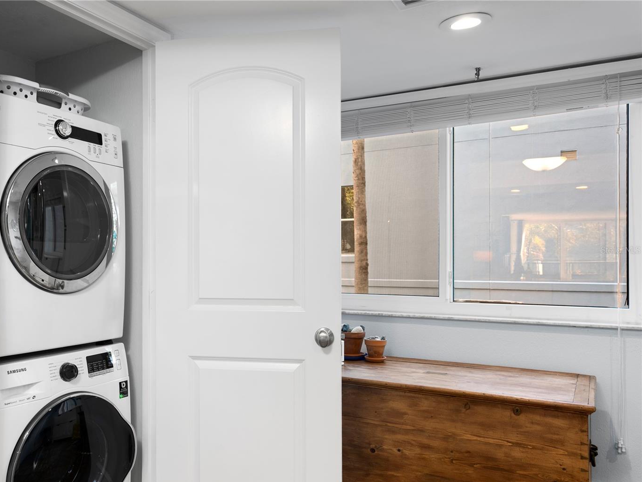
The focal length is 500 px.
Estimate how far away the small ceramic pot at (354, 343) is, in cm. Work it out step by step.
Edge pixels: (354, 332), (354, 355)
Actual size ≈ 12.7 cm
Size in pixels = 355 - 332 = 23 px
Distance from the camera = focal length * actual size / size in pixels = 500 * 12.7 / 23 = 276.1 cm
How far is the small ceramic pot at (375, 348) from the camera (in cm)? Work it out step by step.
Edge pixels: (375, 338), (375, 362)
Actual size ≈ 13.0 cm
Size in pixels = 362 - 338 = 24 px
Distance from the camera = focal length * actual size / size in pixels = 500 * 13.0 / 24 = 270.8 cm
